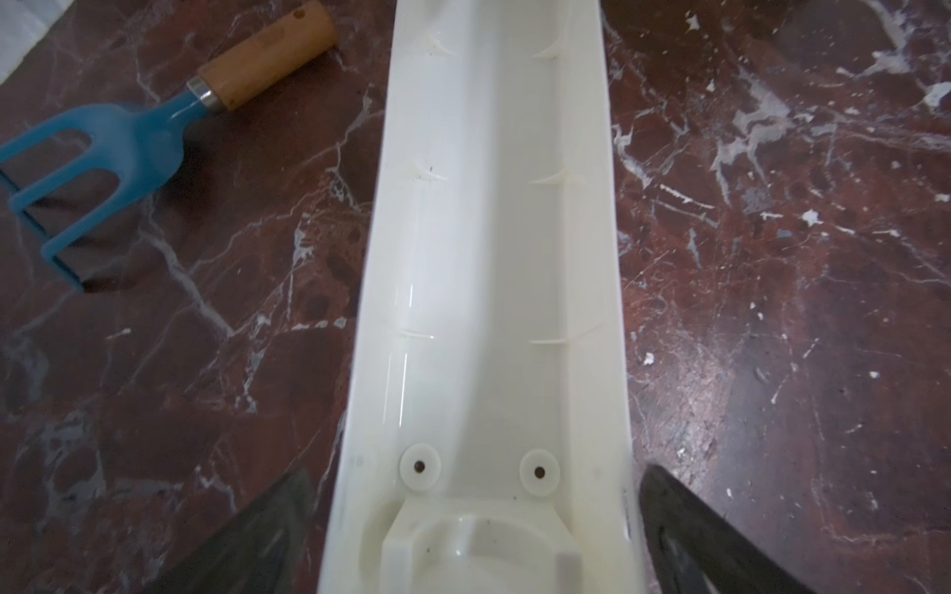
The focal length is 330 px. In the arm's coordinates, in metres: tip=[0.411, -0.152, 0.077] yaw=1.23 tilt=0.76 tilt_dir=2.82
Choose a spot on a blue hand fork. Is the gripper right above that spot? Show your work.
Blue hand fork: at (136, 147)
Going straight down, the gripper lands at: (476, 451)
Error right in the image ≈ -0.174 m
Error up in the image ≈ 0.139 m
Image right, in the arm's axes = (cos(yaw), sin(yaw)) = (cos(1.23), sin(1.23)) = (0.334, 0.942)
Image up, in the arm's axes = (-sin(yaw), cos(yaw)) = (-0.942, 0.334)
Move = error right · image right + error up · image up = -0.174 · (0.334, 0.942) + 0.139 · (-0.942, 0.334) = (-0.189, -0.117) m
Target = tip + move = (0.411, -0.152) + (-0.189, -0.117) = (0.222, -0.269) m
Length of the move = √((-0.189)² + (-0.117)²) = 0.222 m
Lined up (within 0.02 m)? 0.222 ≥ 0.02, so no
